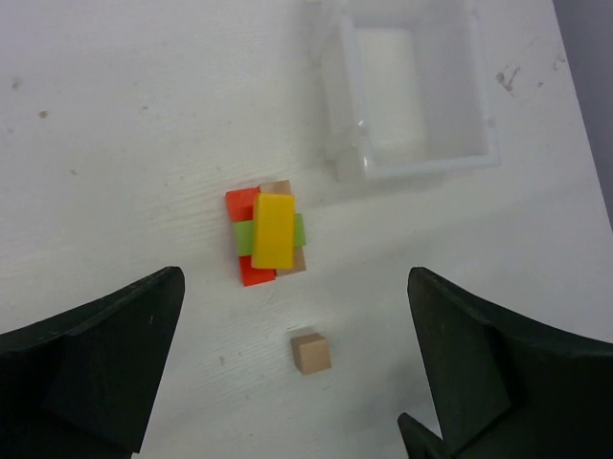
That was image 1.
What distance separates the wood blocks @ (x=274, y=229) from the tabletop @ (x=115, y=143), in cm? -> 14.5 centimeters
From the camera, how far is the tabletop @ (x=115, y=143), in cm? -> 29.2 centimeters
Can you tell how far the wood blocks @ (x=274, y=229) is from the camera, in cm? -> 27.8 centimeters
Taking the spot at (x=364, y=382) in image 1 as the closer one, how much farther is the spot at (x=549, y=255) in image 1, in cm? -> 7.7 centimeters
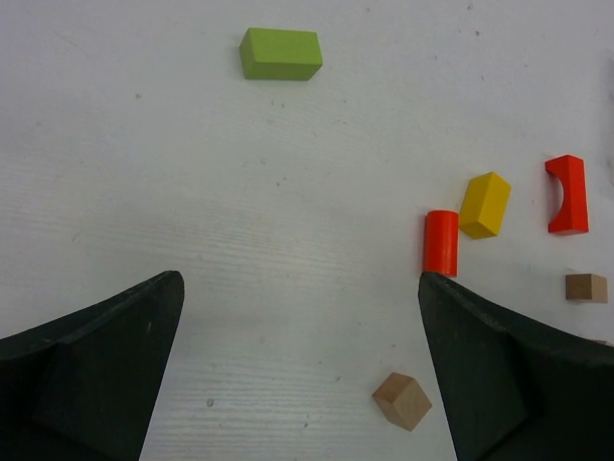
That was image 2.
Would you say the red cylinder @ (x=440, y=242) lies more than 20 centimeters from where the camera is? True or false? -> True
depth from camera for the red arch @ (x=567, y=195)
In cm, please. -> 36.7 centimeters
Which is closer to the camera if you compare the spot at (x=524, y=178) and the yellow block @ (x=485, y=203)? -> The yellow block @ (x=485, y=203)
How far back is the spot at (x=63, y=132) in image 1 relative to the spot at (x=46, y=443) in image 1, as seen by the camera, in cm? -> 20.5 centimeters
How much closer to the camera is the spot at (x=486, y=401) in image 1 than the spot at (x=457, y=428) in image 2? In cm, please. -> 2.5 centimeters
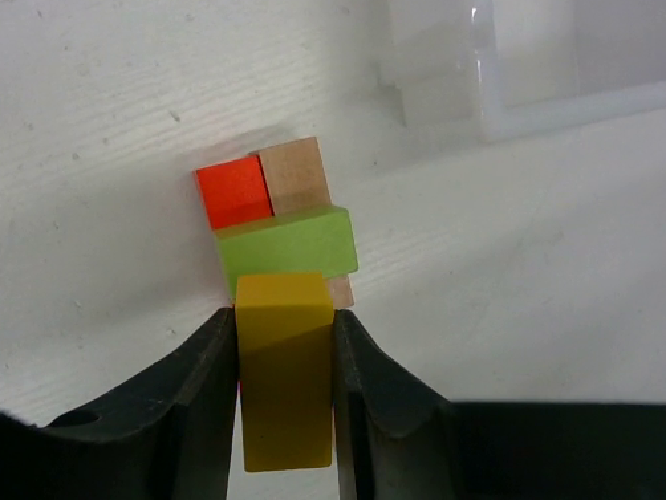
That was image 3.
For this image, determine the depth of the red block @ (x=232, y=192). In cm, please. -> 21.3 centimeters
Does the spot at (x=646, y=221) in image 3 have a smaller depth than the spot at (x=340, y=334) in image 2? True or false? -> False
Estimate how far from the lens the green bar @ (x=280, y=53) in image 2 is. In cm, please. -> 25.4 centimeters
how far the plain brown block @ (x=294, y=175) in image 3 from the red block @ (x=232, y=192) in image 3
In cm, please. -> 2.7 centimeters
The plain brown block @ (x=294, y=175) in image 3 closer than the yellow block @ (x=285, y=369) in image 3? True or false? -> False
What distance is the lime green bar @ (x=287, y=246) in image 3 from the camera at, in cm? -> 19.5 centimeters
